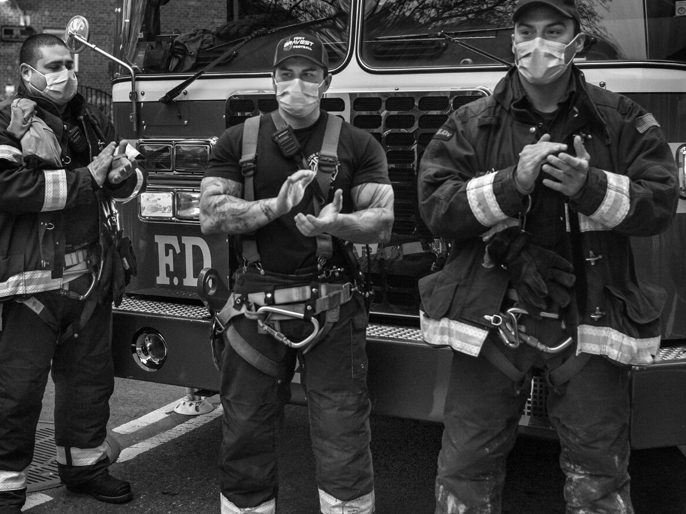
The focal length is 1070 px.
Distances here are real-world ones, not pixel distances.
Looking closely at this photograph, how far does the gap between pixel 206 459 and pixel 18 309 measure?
4.50ft

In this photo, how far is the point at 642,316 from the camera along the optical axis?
139 inches

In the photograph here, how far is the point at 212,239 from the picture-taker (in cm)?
463

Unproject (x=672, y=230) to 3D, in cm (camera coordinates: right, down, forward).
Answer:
(118, -10, 395)

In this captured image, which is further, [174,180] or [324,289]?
[174,180]

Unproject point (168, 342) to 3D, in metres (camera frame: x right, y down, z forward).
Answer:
(-0.75, 0.37, 4.58)

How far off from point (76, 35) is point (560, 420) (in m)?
2.54

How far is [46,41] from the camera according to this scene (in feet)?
13.9

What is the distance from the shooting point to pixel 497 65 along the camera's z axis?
4.23 m

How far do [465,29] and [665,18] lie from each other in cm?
75

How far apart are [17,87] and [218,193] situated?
121cm

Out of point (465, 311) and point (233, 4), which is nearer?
point (465, 311)

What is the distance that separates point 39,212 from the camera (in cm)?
412

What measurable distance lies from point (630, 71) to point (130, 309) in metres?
2.31

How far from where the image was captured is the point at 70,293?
14.0 ft

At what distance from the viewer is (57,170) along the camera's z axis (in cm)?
417

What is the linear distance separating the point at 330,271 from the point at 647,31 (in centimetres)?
148

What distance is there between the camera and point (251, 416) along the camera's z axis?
3870 mm

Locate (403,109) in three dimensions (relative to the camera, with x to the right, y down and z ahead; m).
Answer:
(0.24, -0.59, 4.33)

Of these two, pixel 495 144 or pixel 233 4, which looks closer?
pixel 495 144

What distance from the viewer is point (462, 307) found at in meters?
3.57
